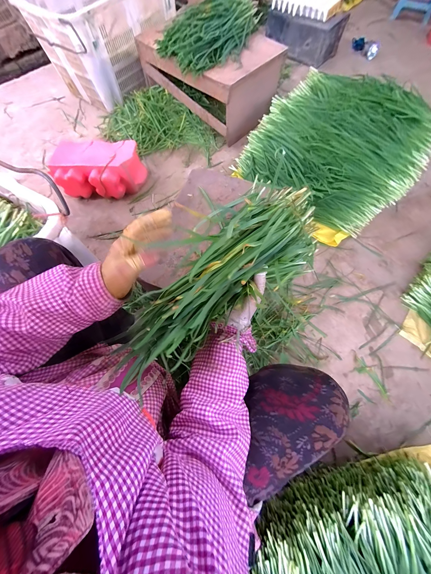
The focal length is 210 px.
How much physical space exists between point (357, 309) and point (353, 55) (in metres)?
1.639

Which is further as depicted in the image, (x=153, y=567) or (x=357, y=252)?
(x=357, y=252)

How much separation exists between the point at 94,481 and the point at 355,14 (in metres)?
2.688

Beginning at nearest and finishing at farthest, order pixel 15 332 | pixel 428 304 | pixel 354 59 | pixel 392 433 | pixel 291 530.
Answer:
pixel 15 332 → pixel 291 530 → pixel 392 433 → pixel 428 304 → pixel 354 59

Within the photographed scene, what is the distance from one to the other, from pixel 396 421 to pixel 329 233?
0.664 m

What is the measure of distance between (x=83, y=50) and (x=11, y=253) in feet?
3.701

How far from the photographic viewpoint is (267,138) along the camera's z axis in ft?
2.851

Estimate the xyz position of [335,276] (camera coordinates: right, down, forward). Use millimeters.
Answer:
(456, -39, 786)

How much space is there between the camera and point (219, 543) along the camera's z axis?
19.3 centimetres

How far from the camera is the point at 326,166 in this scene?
75.6 cm

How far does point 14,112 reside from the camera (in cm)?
116.2

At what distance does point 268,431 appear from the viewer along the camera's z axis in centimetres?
31.4

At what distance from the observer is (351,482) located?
0.523 metres

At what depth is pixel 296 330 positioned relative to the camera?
0.715 metres

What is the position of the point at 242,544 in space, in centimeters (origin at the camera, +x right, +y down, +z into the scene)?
(3.0, 29.5, 23.6)

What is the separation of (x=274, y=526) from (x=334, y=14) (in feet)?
7.197

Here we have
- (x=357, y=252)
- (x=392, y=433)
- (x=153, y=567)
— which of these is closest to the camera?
(x=153, y=567)

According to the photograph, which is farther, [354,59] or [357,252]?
[354,59]

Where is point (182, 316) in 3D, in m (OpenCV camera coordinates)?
(-0.050, 0.046, 0.316)

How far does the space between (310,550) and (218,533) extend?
0.443m

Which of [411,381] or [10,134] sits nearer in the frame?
[411,381]

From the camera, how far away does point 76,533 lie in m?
0.102

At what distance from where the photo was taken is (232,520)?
24.3 cm
